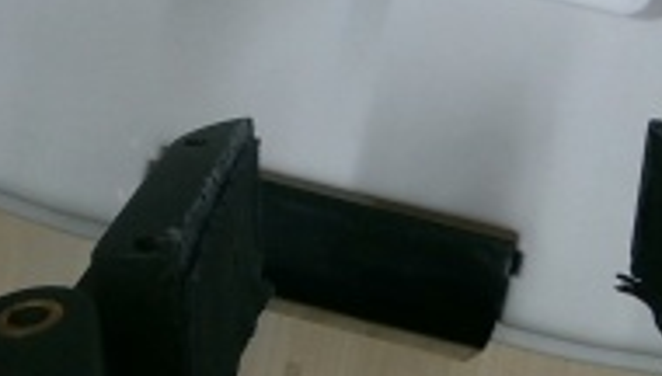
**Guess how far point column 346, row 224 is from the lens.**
14.2 centimetres

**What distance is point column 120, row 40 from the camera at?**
14.7 centimetres

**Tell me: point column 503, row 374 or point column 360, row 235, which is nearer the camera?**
point column 360, row 235

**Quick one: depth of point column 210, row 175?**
8.6 centimetres

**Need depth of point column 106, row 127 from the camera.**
14.7 centimetres

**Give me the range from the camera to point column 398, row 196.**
14.2 centimetres

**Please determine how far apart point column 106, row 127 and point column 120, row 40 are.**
1.7 centimetres

